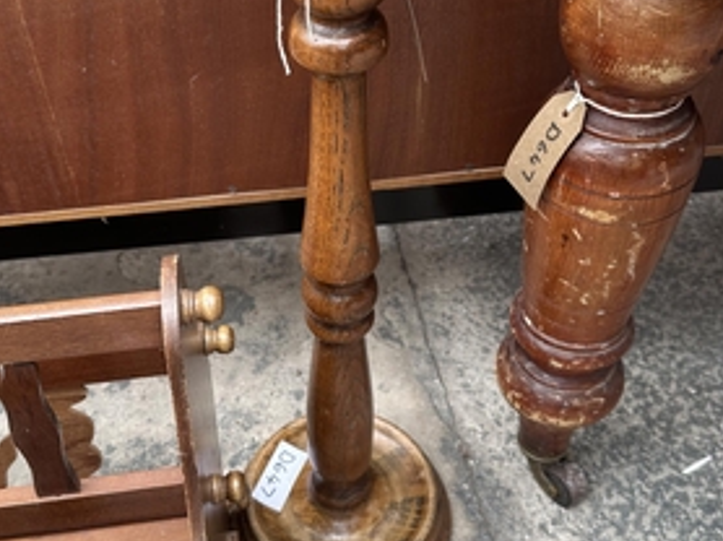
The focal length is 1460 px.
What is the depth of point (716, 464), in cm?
131.8
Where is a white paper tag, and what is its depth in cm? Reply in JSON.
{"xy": [544, 144], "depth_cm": 101.8}
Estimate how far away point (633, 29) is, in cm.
93.4
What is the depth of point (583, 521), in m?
1.27
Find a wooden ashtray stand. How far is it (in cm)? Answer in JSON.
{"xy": [341, 32], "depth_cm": 89.6}
